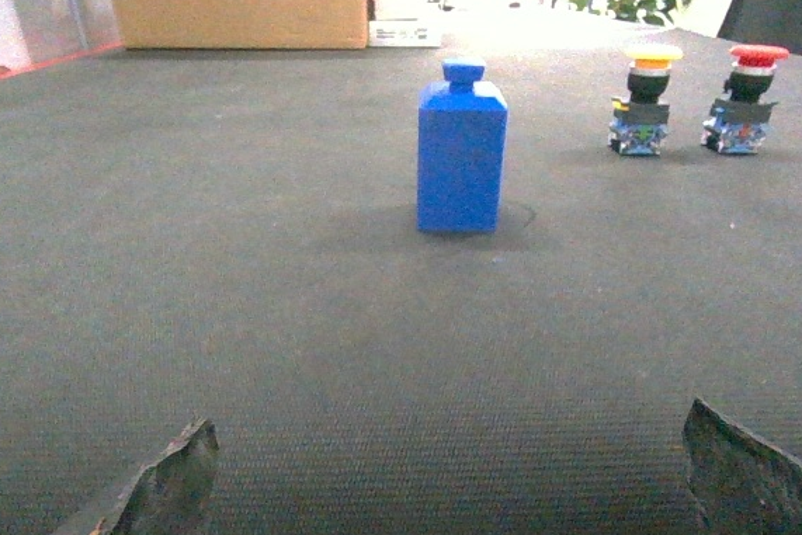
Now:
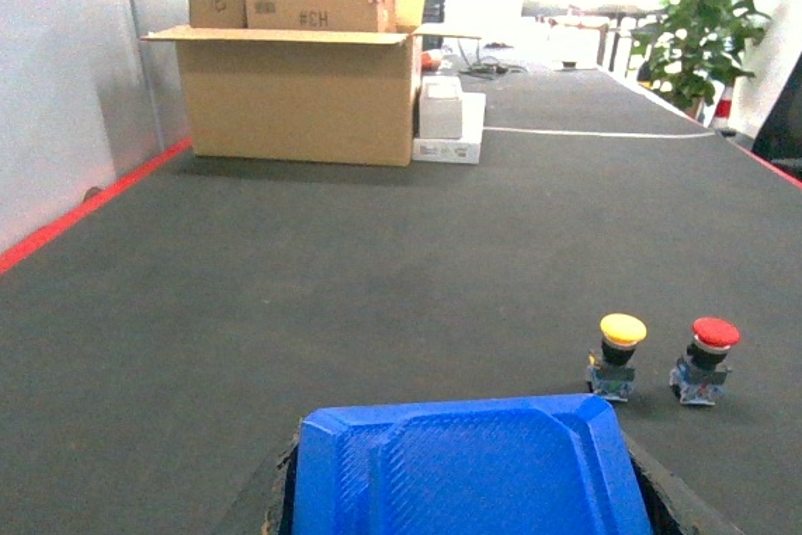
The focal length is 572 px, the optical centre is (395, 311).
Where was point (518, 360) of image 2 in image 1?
[525, 136]
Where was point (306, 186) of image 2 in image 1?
[255, 60]
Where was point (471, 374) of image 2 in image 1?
hidden
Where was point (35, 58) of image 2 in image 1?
out of view
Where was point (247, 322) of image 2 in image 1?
[197, 129]
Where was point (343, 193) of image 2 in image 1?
[296, 62]
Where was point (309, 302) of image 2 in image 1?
[270, 117]
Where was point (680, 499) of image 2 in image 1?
on the gripper
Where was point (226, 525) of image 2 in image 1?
on the gripper
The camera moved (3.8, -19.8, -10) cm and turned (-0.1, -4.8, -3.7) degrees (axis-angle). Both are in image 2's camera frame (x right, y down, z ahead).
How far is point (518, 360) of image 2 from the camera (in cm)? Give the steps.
Same point in image 1: (525, 136)
Lens distortion: small
With the camera's turn undone = (525, 136) rotated by (0.1, 4.8, 3.7) degrees = (588, 141)
Disparity in y = 141 - 360 = -219 px
Pixels from centre = 141 - 311 = -170 px
Depth = (focal length · move down - pixels from centre · move ahead) / disparity = (572 · (-19.8) - (-170) · (-10)) / (-219) = (-11325.6 - 1700) / (-219) = -13025.6 / (-219) = 59.5 cm
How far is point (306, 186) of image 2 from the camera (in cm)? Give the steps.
Same point in image 1: (255, 60)
Lens distortion: small
With the camera's turn undone = (255, 60) rotated by (0.1, 4.8, 3.7) degrees = (321, 56)
Disparity in y = 56 - 186 = -130 px
Pixels from centre = 56 - 311 = -255 px
Depth = (focal length · move down - pixels from centre · move ahead) / disparity = (572 · (-19.8) - (-255) · (-10)) / (-130) = (-11325.6 - 2550) / (-130) = -13875.6 / (-130) = 106.7 cm
